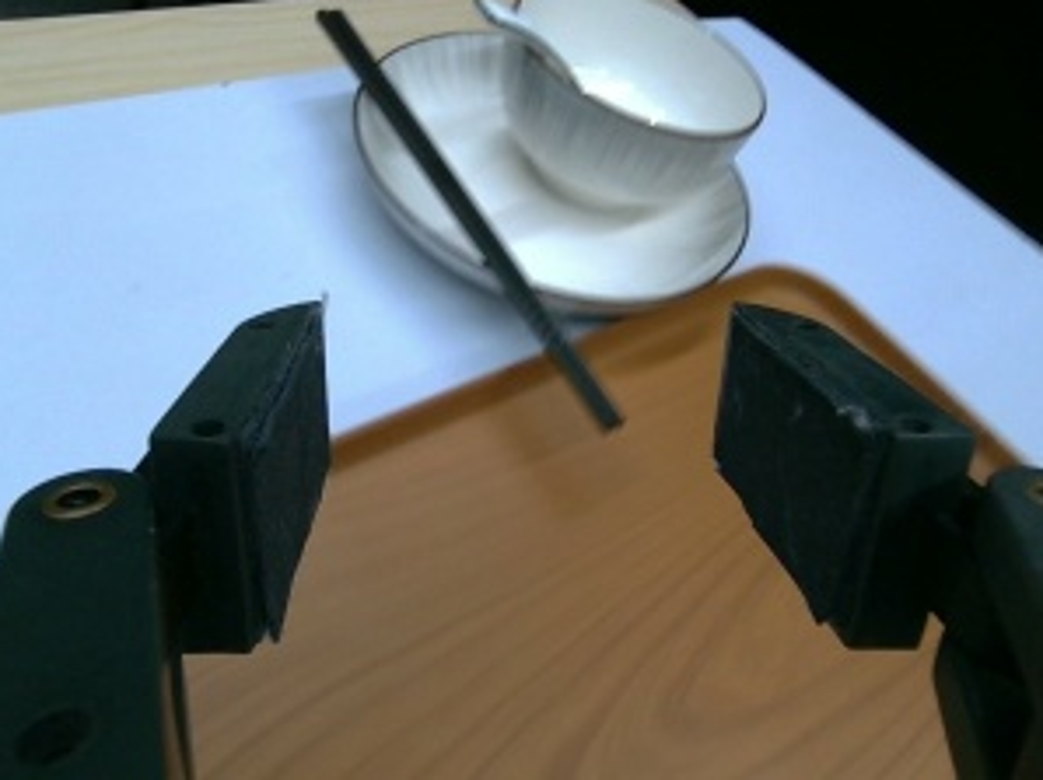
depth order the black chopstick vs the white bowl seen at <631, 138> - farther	black chopstick
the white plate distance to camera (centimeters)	33
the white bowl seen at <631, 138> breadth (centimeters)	11
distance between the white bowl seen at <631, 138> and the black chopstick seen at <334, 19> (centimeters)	15
